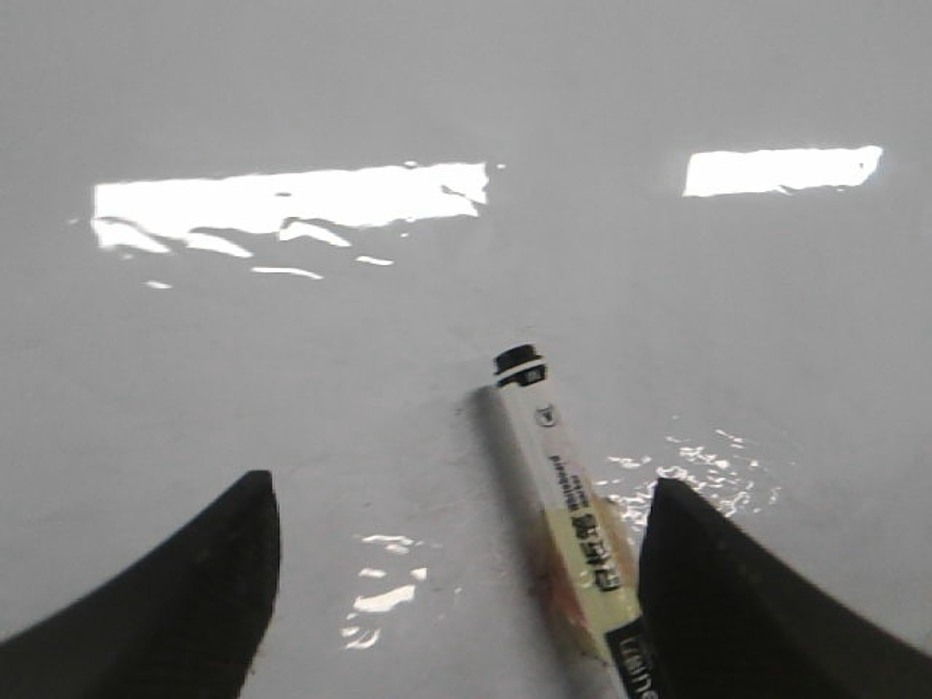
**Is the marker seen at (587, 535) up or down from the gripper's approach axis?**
down

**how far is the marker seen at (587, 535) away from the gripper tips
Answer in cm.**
approximately 9.1 centimetres

